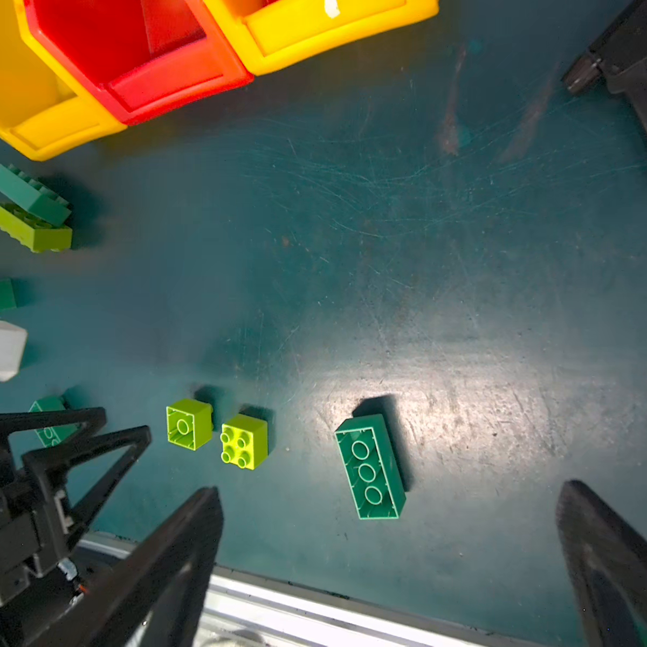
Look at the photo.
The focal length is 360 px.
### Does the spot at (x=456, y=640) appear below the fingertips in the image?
yes

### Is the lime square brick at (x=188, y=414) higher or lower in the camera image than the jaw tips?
higher

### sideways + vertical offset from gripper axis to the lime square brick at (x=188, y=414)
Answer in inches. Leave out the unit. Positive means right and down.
-6.2, 5.3

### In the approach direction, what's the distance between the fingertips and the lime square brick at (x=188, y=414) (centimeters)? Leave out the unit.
17.6

